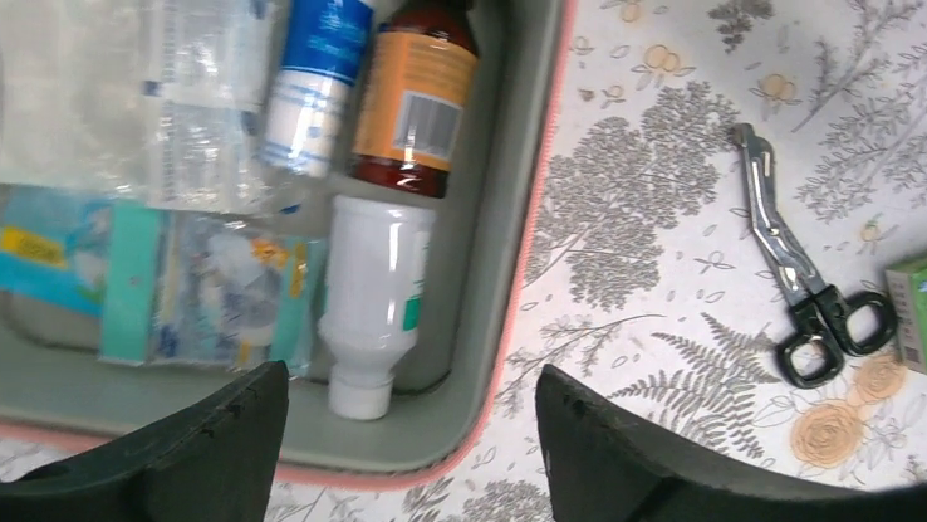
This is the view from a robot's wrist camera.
If the green packet at (913, 276) were slid left in the camera's view with the gripper held still, would the two get closer?
A. no
B. yes
Answer: B
When the gripper slides sideways to push the scissors, which side of the gripper trails, right or left, from the camera's view?
A. left
B. right
Answer: A
Would shifting the gripper slightly rightward, as seen by the camera, bring it nearer to the scissors?
A. yes
B. no
Answer: A
